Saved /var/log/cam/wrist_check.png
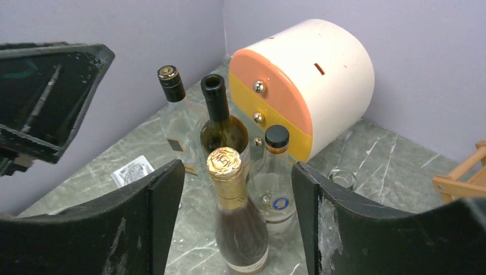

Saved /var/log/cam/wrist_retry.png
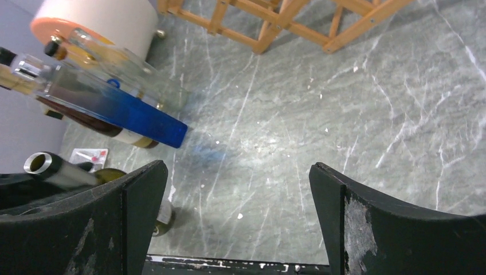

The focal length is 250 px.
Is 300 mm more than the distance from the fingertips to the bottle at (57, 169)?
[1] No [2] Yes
2
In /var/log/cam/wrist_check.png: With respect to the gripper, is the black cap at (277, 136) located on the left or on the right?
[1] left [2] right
2
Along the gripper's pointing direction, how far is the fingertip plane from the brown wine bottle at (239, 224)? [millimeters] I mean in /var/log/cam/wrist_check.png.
15 mm
